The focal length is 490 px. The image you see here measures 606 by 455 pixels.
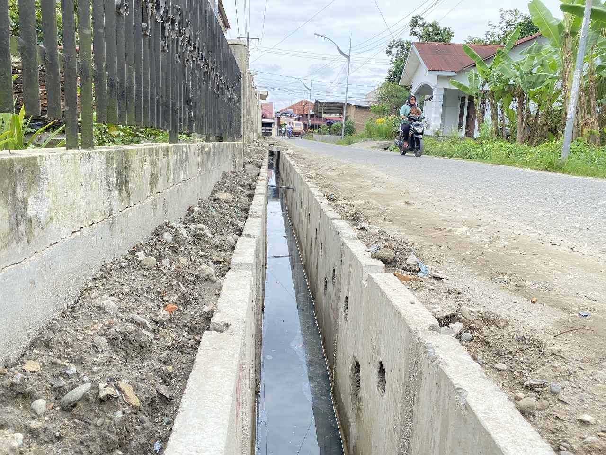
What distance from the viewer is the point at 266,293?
649cm

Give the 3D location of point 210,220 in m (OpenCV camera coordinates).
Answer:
(-0.86, -0.07, 4.54)

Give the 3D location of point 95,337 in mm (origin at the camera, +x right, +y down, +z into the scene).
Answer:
(-824, 435, 1940)

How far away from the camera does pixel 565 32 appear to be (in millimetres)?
12438

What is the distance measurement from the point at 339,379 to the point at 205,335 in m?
2.07

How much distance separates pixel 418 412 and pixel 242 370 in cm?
79

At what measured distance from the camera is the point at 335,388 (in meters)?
4.03

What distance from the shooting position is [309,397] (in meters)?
4.11

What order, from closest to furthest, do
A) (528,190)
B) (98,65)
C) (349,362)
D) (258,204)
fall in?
(98,65), (349,362), (258,204), (528,190)

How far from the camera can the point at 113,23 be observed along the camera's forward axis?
263cm

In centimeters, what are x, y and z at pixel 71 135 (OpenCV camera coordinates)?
(-105, -42, 223)

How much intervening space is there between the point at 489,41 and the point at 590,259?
33.9 metres

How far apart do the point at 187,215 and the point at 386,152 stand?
1519cm

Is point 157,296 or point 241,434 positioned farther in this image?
point 157,296

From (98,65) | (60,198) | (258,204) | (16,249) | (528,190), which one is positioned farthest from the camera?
(528,190)

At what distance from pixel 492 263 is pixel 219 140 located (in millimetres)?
5683

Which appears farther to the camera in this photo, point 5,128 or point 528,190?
point 528,190

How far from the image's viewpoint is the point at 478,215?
17.0ft

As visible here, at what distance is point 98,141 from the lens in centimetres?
395

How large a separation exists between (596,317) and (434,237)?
189cm

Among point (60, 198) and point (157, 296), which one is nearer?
point (60, 198)

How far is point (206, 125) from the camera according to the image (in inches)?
237

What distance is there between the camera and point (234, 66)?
30.5ft
